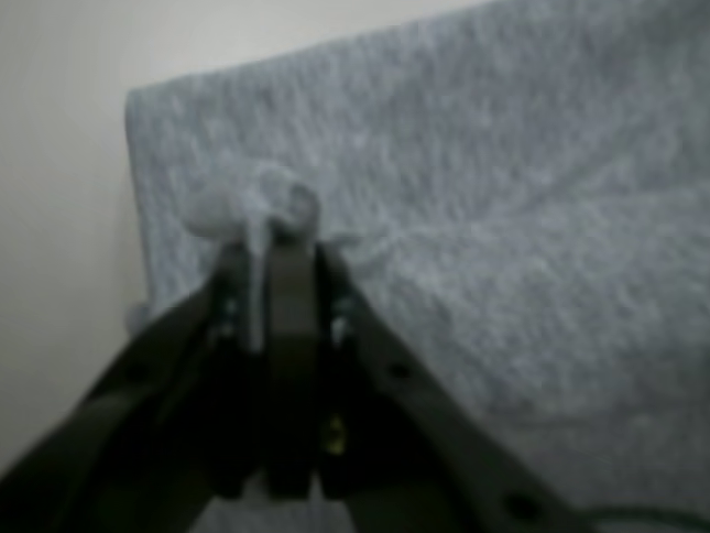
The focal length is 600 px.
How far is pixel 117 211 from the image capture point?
8.01 inches

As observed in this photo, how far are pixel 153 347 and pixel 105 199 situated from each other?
13.9 cm

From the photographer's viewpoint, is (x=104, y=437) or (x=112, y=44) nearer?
(x=104, y=437)

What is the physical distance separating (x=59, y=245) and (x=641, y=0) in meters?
0.192

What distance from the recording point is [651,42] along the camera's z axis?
0.485 ft

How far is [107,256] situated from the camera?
0.674ft

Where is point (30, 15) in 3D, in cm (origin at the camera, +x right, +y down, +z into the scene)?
(-11.9, -9.2, 20.7)

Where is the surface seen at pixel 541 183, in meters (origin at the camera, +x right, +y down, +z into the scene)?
(0.043, -0.019, 0.150)

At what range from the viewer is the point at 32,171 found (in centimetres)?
21.0

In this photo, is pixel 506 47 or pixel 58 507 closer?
pixel 58 507

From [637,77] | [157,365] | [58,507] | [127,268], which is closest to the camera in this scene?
[58,507]

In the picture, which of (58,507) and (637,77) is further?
(637,77)

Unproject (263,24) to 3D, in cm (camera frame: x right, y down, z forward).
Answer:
(-2.9, -7.6, 18.8)

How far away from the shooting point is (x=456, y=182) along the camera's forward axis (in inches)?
5.93

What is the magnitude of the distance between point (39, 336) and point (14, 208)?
0.163ft

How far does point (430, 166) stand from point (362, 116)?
2.1 cm

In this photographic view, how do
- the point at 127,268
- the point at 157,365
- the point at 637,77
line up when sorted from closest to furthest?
the point at 157,365
the point at 637,77
the point at 127,268

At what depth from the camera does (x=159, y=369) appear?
7.9 centimetres

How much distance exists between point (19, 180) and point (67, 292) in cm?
4.7

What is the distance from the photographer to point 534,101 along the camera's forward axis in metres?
0.149

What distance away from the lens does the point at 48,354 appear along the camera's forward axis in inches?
8.40

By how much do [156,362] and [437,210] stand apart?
0.291ft

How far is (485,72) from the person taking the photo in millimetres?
149
